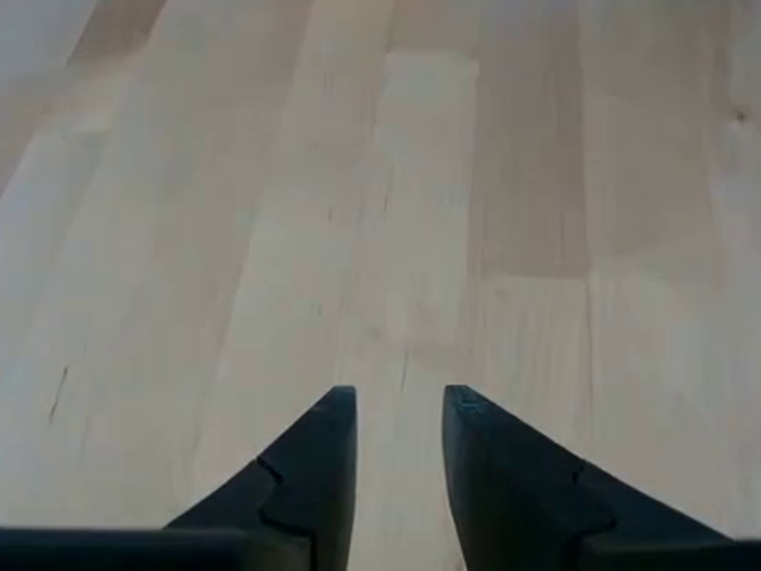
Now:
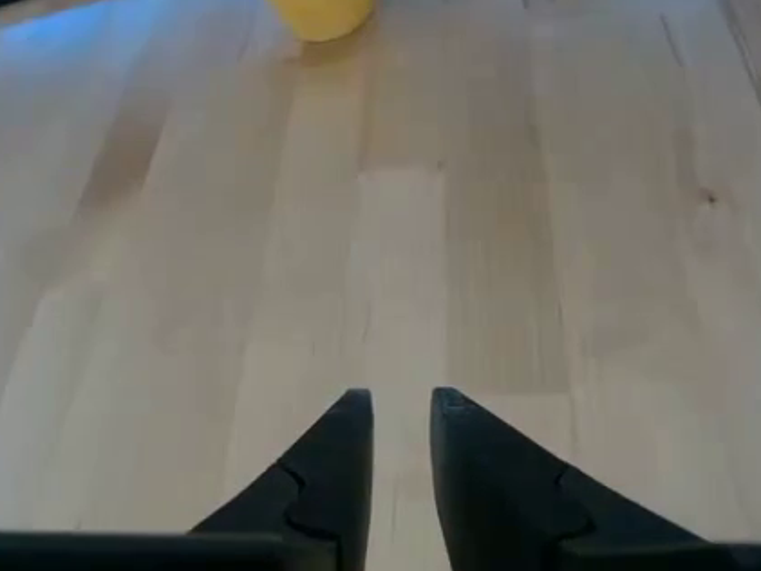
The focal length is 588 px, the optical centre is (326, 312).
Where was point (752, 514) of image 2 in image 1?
[748, 401]
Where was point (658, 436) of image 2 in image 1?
[668, 327]
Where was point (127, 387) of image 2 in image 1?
[124, 238]
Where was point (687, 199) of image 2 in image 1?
[717, 115]
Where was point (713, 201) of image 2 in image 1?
[742, 119]
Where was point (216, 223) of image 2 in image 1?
[229, 85]
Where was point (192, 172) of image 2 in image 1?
[205, 31]
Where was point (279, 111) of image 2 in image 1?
out of view
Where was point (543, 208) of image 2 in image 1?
[575, 108]
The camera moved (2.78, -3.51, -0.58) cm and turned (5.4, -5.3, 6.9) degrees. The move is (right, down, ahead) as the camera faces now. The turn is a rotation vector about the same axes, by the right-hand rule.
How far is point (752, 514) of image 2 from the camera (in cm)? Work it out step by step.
Same point in image 1: (748, 401)
Lens distortion: small
Corrected for the turn = (748, 401) rotated by (-5.4, 5.3, -6.9) degrees = (856, 408)
Shift in y = 408 - 514 = -106 px
Pixels from centre = 408 - 312 = 96 px
Depth = (focal length * move down - pixels from centre * move ahead) / shift = (588 * (-3.51) - 96 * (-0.58)) / (-106) = (-2063.88 - (-55.68)) / (-106) = -2008.2 / (-106) = 18.9 cm
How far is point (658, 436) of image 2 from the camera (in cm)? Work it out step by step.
Same point in image 1: (668, 327)
Lens distortion: small
Corrected for the turn = (668, 327) rotated by (-5.4, 5.3, -6.9) degrees = (749, 338)
Shift in y = 338 - 436 = -98 px
Pixels from centre = 338 - 312 = 26 px
Depth = (focal length * move down - pixels from centre * move ahead) / shift = (588 * (-3.51) - 26 * (-0.58)) / (-98) = (-2063.88 - (-15.08)) / (-98) = -2048.8 / (-98) = 20.9 cm
